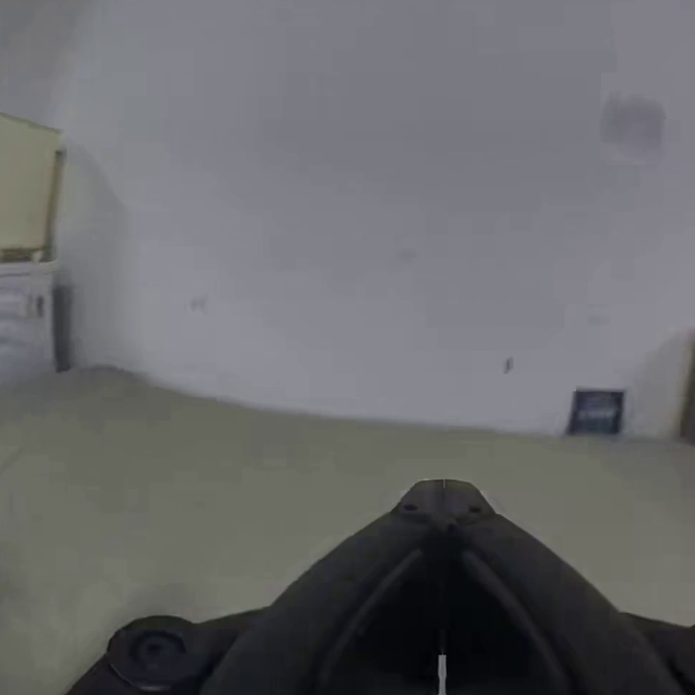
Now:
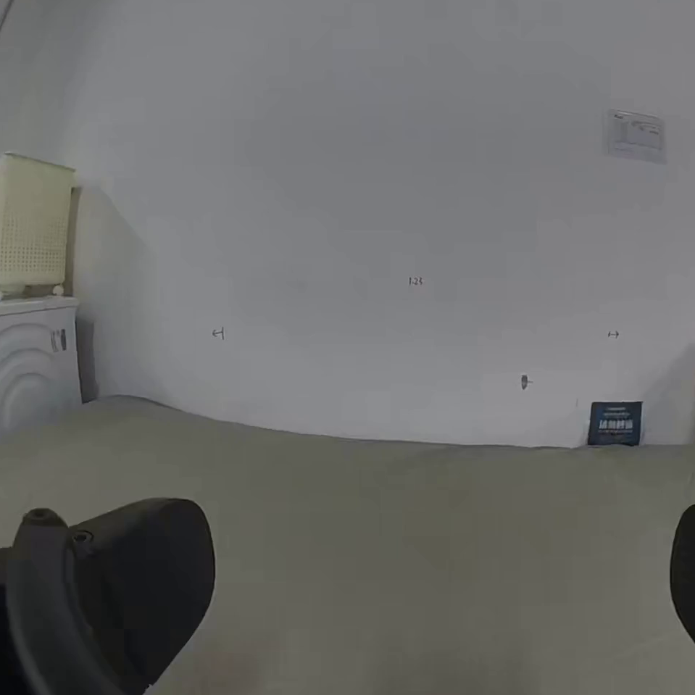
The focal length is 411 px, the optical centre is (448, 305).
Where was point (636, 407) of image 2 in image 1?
[619, 396]
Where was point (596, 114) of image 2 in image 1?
[594, 101]
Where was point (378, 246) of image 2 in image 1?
[367, 221]
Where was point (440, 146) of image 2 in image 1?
[435, 123]
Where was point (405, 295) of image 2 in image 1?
[392, 272]
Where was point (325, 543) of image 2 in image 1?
[302, 522]
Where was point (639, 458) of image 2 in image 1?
[623, 448]
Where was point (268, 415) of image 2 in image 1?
[246, 390]
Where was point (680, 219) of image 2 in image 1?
[672, 211]
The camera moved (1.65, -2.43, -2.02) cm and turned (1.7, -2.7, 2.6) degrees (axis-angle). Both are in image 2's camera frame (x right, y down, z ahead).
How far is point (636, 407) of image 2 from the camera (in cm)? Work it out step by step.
In image 1: (619, 396)
Lens distortion: too large to triangulate
Depth ≈ 120.6 cm
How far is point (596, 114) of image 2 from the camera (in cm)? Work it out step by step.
In image 1: (594, 101)
Lens distortion: too large to triangulate
Depth ≈ 116.6 cm
